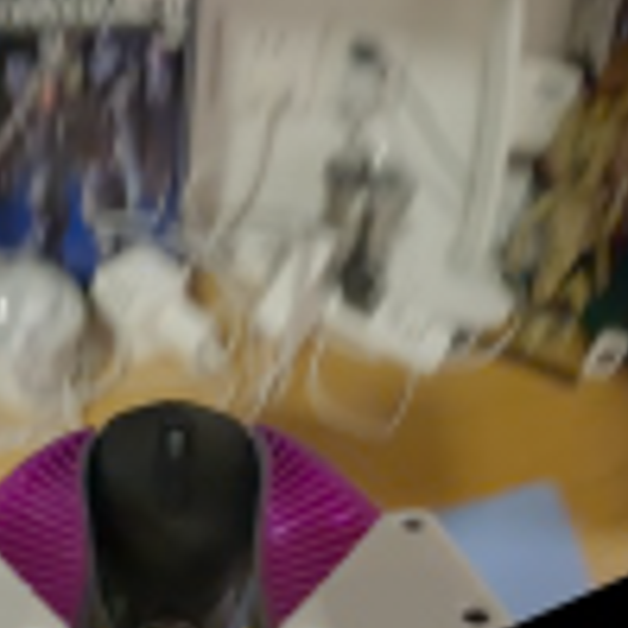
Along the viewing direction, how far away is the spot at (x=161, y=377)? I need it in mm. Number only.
452
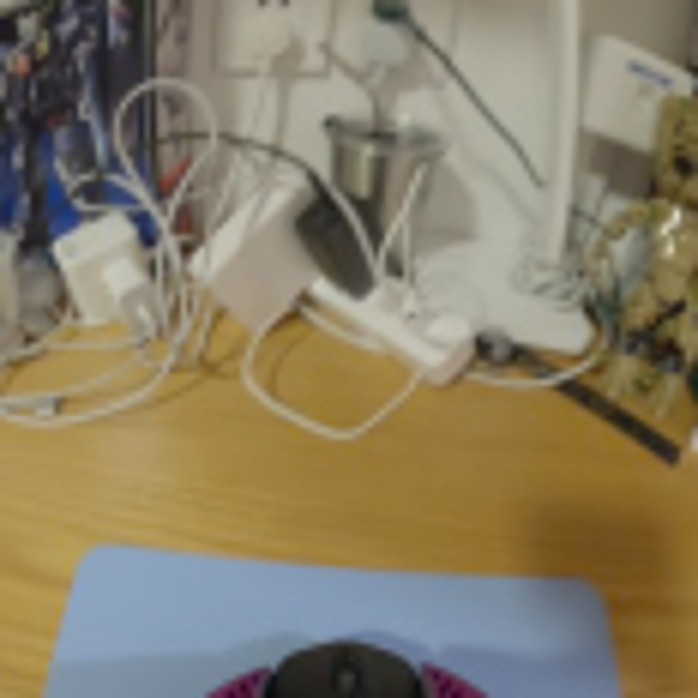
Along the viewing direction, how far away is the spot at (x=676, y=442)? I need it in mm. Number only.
330
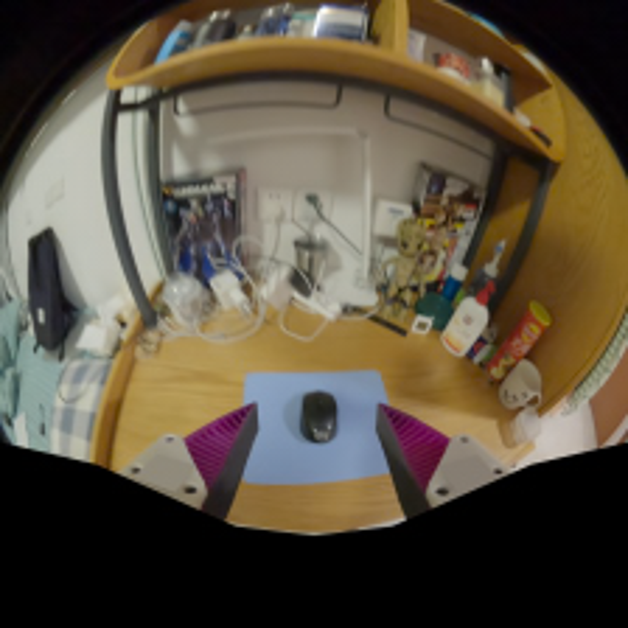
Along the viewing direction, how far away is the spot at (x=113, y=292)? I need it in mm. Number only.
688
